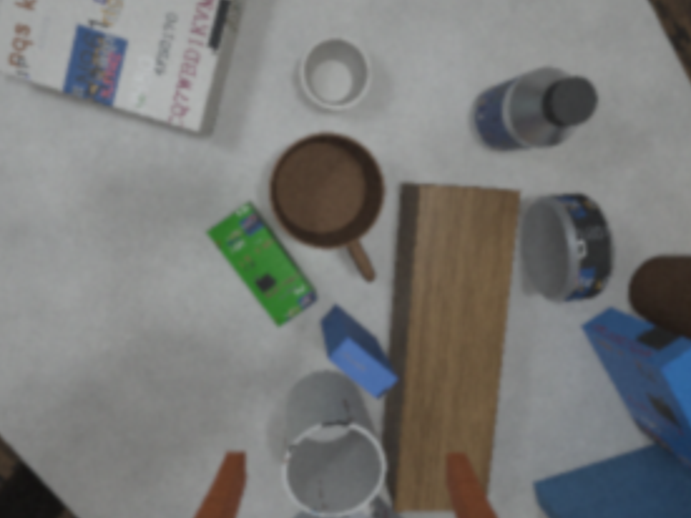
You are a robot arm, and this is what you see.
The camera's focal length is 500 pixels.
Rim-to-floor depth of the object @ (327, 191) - 2.7in
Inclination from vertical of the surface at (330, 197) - 90 degrees
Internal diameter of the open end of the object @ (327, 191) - 3.0in
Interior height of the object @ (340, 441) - 3.7in
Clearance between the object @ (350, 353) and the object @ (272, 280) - 0.8in
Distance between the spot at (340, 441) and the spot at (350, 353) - 5.4in
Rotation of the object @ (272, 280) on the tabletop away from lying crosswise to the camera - 55 degrees
